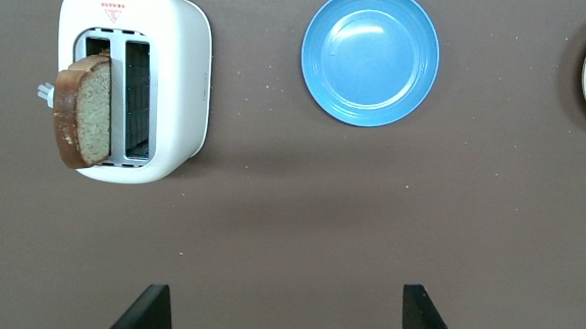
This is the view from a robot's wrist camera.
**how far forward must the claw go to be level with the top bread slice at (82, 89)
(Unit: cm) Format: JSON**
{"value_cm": 20.9}

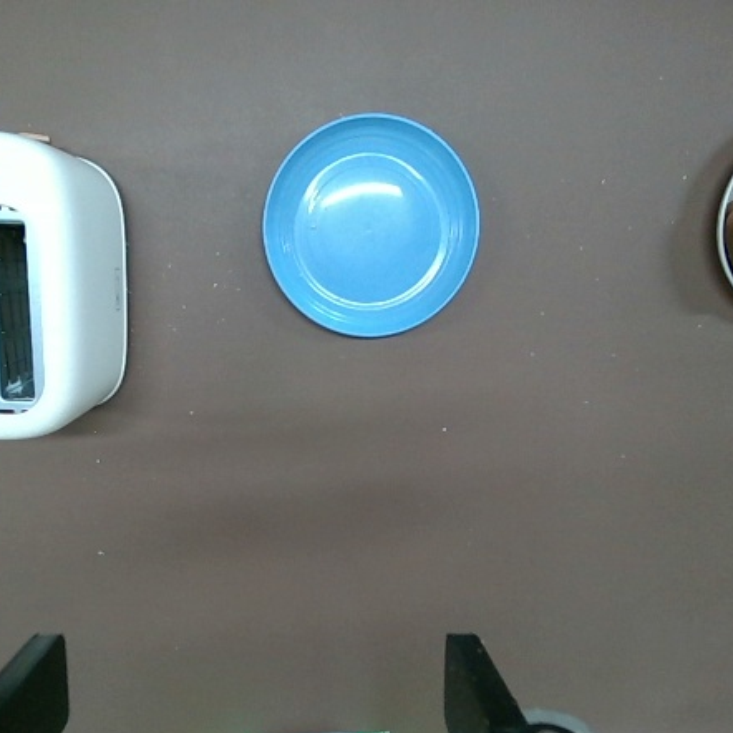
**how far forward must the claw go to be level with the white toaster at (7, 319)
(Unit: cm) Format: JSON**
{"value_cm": 32.7}

